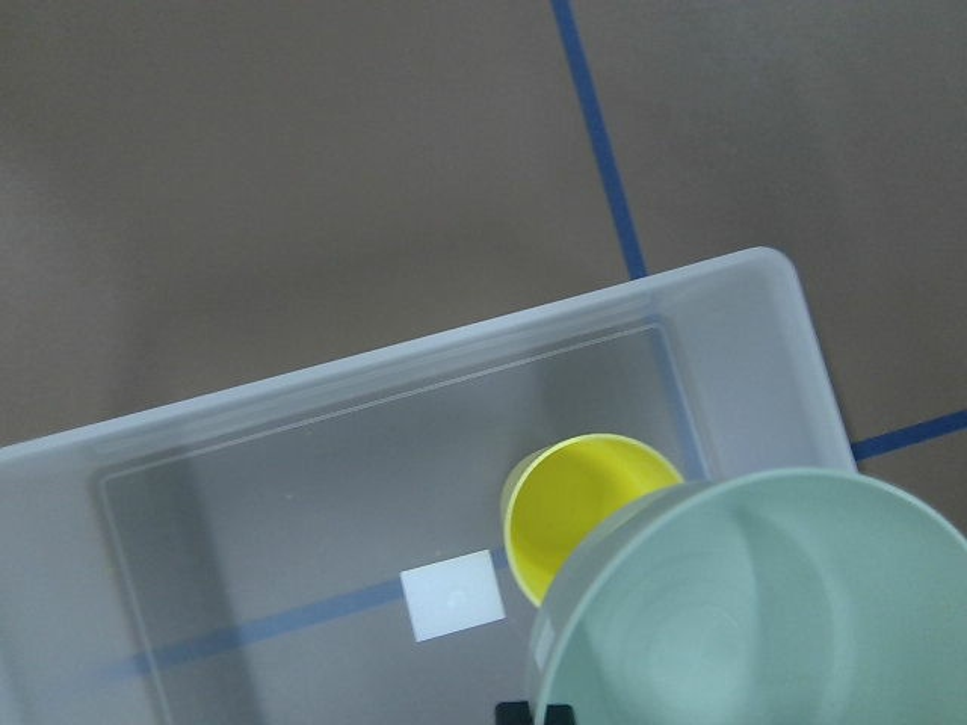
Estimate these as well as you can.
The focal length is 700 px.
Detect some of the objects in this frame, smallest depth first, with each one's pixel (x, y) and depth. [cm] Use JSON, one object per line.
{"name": "clear plastic bin", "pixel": [234, 556], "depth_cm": 33.7}
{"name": "yellow cup", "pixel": [553, 499], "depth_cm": 35.5}

